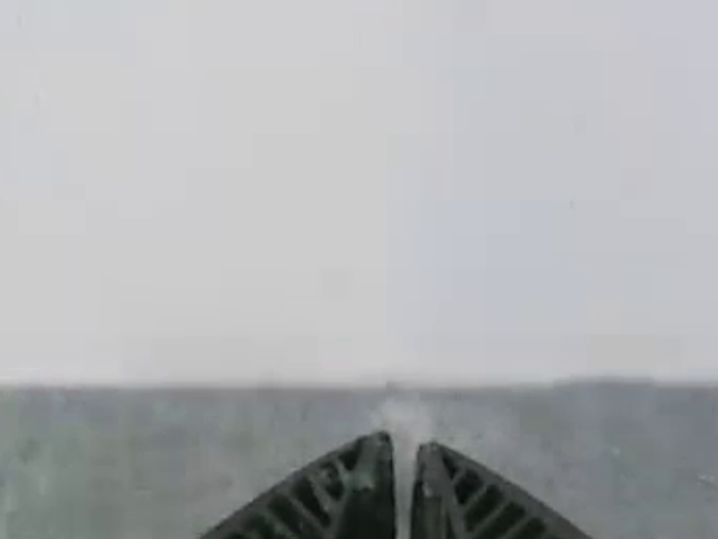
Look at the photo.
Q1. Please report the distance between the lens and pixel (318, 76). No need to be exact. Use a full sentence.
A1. From the viewpoint of this photo, pixel (318, 76) is 17 inches away.

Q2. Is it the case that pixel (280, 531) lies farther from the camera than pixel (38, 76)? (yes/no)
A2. No.

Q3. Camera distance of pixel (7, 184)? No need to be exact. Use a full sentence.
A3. In camera coordinates, pixel (7, 184) has a depth of 19 inches.

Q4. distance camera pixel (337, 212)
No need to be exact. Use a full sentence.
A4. The range from the camera to pixel (337, 212) is 18 inches.

